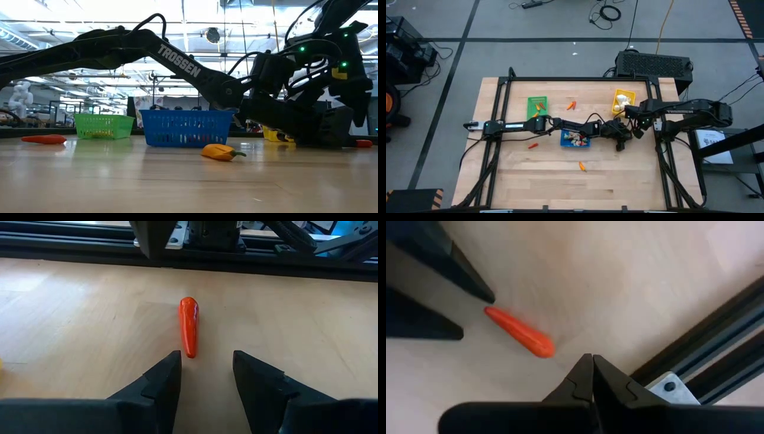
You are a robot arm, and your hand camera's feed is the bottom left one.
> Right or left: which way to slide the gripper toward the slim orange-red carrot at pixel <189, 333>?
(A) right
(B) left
(B)
